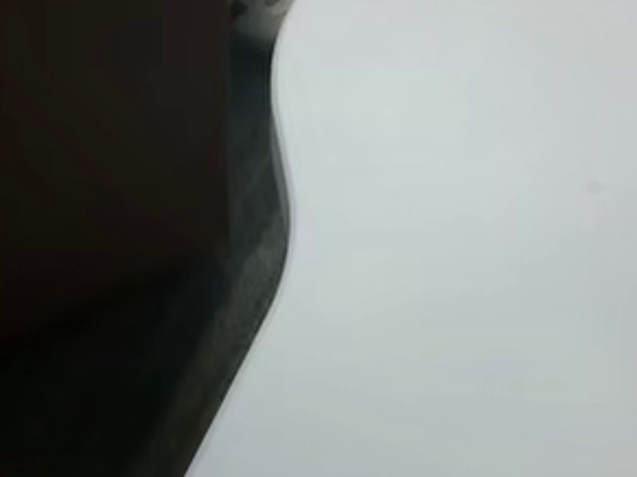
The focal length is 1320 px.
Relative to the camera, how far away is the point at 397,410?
224mm

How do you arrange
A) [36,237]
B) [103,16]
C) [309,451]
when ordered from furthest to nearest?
[36,237] → [103,16] → [309,451]

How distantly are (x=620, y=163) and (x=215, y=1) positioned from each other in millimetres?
550

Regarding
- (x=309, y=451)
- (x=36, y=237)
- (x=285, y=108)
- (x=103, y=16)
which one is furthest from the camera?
(x=36, y=237)

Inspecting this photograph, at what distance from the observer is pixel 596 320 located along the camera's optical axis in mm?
234

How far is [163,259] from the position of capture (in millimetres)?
970

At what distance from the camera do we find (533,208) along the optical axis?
24.5 centimetres

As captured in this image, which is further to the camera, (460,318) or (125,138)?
(125,138)

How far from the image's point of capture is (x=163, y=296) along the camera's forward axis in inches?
40.27

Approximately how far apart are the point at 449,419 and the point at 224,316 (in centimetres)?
80.0

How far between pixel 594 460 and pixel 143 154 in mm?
662

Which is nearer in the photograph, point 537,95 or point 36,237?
point 537,95

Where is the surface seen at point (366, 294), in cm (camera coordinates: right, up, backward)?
(0.9, -1.0, -23.5)

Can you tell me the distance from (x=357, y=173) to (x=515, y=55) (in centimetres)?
4.2

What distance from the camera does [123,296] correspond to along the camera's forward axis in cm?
99.5

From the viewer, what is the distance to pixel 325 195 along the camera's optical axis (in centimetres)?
24.5

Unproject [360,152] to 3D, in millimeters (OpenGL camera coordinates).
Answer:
(8, 16, -250)

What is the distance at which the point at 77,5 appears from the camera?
2.372 feet

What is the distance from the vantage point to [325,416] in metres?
0.22

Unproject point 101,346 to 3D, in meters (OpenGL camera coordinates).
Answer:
(-0.165, -0.082, -1.001)

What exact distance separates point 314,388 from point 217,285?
80.8cm

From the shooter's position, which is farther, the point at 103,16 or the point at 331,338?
the point at 103,16

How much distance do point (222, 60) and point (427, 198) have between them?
0.59m
